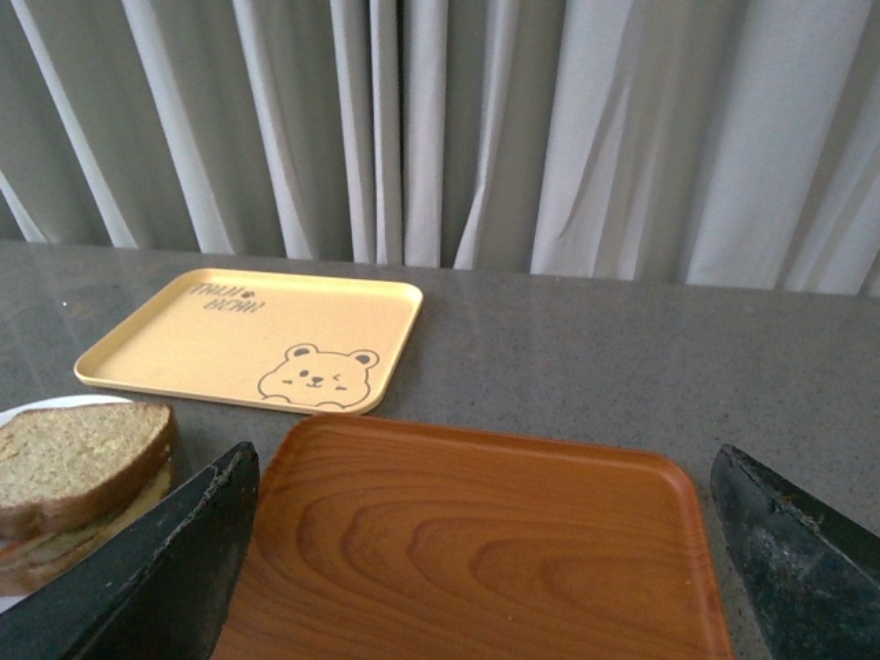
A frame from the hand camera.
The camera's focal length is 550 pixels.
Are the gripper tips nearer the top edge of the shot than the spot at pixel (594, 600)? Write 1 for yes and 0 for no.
1
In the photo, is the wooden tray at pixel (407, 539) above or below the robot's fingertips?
below
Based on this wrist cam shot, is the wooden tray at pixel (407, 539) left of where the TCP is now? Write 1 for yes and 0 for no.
1
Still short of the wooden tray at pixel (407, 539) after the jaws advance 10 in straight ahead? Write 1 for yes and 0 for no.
0
